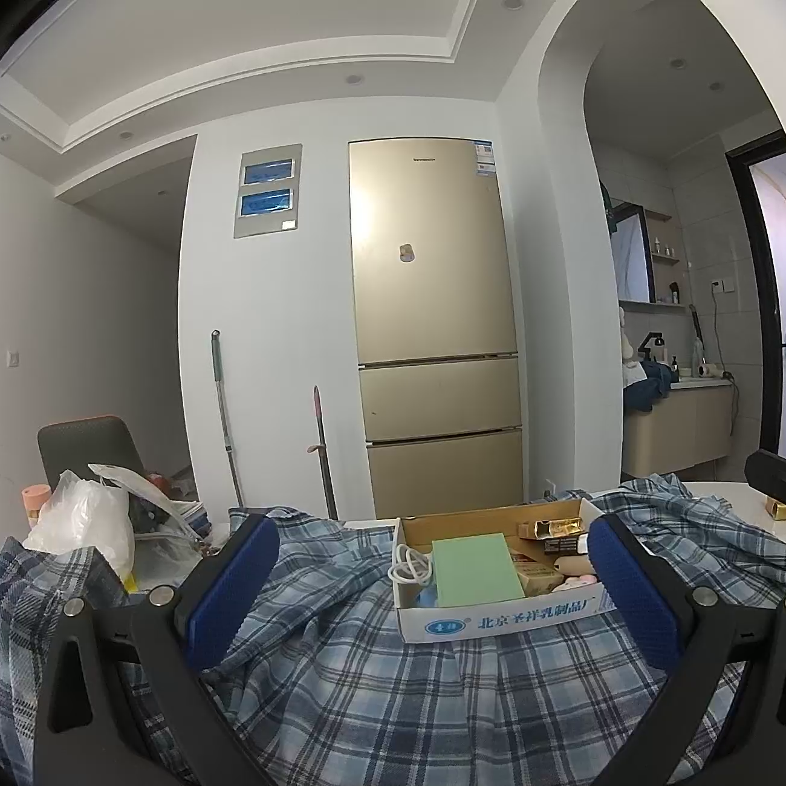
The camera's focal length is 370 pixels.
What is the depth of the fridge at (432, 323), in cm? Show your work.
Real span ≈ 51.4 cm
Edge pixels: (356, 330), (513, 317)
Apparent span = √((513 - 356)² + (330 - 317)²) = 158 px
Distance = focal length · real span / apparent span = 370 · 51.4 / 158 = 120.4 cm
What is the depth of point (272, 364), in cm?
157.3
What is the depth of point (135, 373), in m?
2.462
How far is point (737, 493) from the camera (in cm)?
45.2
